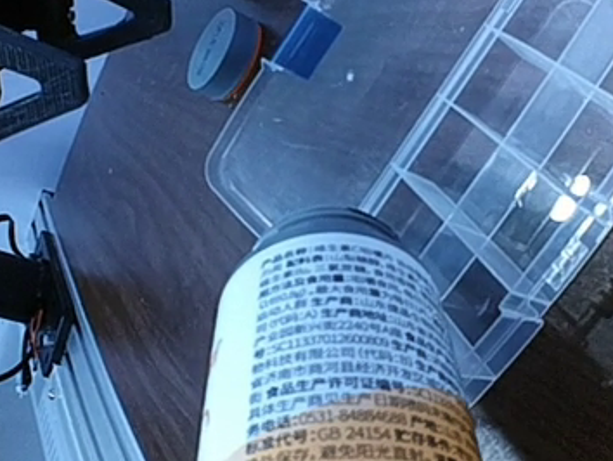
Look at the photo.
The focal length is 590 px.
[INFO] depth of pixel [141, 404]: 31.3 cm
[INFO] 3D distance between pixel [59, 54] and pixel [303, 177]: 11.1 cm
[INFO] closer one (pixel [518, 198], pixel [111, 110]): pixel [518, 198]
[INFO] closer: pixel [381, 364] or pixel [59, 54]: pixel [381, 364]
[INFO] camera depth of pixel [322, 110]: 24.5 cm
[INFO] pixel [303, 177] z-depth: 24.2 cm
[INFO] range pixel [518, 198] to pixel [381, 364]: 7.3 cm
